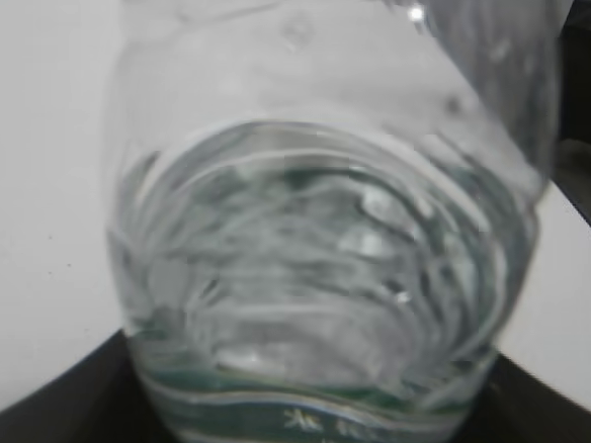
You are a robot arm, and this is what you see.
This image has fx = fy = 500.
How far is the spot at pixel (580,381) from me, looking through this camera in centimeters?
17.0

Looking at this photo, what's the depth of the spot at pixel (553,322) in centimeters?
18.8

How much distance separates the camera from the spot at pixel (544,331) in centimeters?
18.4

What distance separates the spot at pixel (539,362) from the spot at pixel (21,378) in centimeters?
16.1

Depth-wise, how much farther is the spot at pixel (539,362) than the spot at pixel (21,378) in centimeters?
3.6

